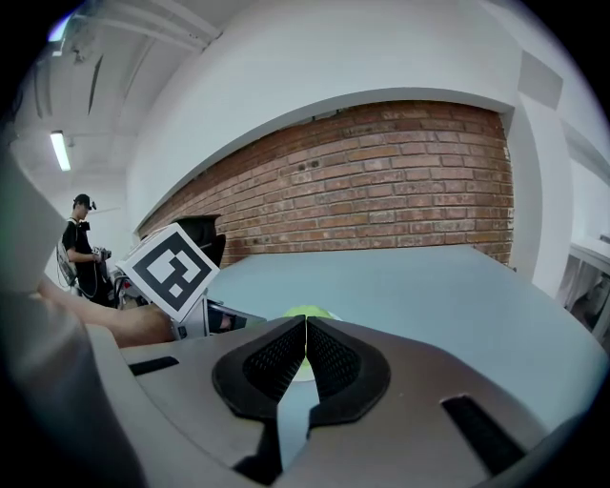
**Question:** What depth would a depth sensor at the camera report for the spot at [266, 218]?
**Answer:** 802 mm.

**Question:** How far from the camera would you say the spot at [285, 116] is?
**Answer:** 505 mm.

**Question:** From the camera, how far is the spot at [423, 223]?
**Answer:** 523 mm.

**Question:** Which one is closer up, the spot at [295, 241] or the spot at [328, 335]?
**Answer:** The spot at [328, 335].

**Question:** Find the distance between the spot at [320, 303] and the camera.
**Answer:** 332 mm.

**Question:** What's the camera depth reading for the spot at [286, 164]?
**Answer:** 678 mm.

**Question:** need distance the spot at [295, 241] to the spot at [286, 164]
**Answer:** 409 mm.

